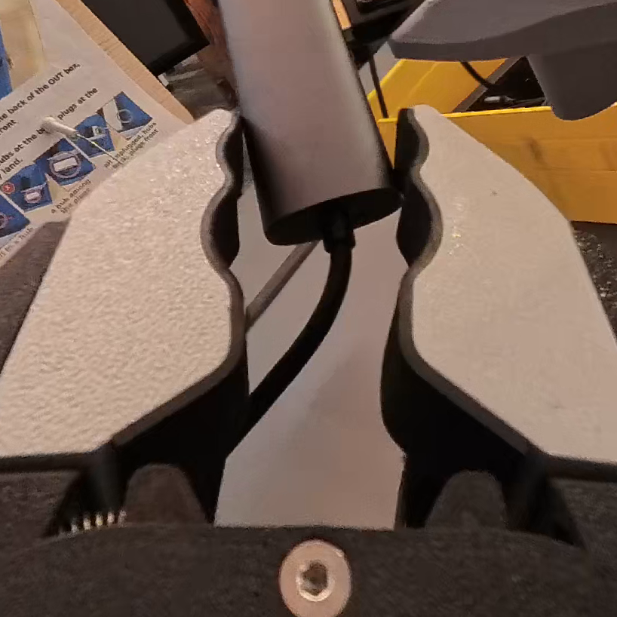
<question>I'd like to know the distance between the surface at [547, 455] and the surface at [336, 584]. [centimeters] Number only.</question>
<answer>2.6</answer>
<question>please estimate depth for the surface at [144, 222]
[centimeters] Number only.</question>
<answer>9.3</answer>
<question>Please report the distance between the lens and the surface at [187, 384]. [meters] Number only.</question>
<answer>0.074</answer>
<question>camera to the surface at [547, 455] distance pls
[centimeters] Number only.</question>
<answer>6.8</answer>
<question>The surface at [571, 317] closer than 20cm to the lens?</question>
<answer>Yes</answer>
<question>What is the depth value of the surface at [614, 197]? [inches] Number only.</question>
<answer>14.1</answer>
